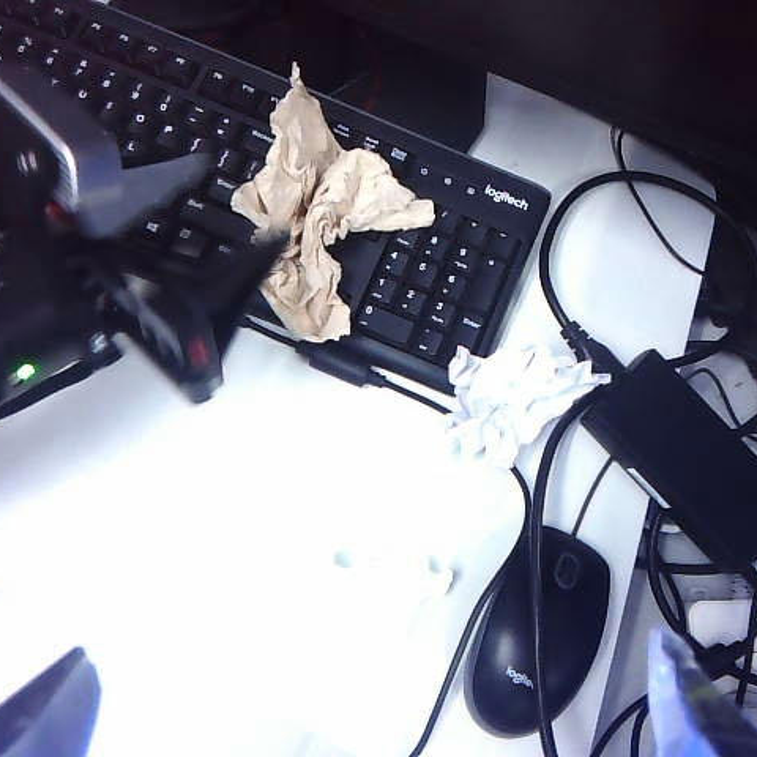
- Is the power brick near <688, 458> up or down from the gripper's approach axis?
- Down
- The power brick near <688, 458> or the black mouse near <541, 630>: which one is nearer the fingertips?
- The black mouse
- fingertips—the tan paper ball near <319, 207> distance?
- 34.1 centimeters
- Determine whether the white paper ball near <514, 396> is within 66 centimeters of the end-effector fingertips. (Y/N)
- Y
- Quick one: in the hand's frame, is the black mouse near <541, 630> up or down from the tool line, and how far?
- Down by 21.7 centimeters
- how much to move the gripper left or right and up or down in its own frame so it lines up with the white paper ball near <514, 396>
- Right by 4.5 centimeters, down by 14.2 centimeters
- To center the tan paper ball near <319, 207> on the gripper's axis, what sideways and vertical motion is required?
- Left by 6.7 centimeters, down by 4.9 centimeters
